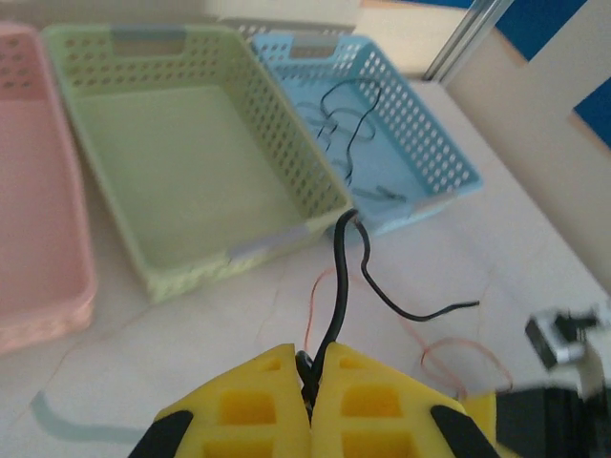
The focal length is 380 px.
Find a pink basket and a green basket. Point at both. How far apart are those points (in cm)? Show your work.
Pink basket: at (38, 191), depth ≈ 35.2 cm
Green basket: at (296, 135), depth ≈ 42.4 cm
Offset in the image plane ≈ 25.3 cm
Depth offset = 42.4 - 35.2 = 7.2 cm
Straight-line distance = sqrt(offset in the image plane^2 + depth offset^2) = sqrt(25.3^2 + 7.2^2) = 26.3 cm
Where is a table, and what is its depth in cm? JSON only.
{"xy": [191, 315], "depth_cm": 34.7}
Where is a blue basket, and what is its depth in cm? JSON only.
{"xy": [430, 143], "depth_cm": 52.9}
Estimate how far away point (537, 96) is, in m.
0.637
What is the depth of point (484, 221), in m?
0.571
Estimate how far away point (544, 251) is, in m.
0.586
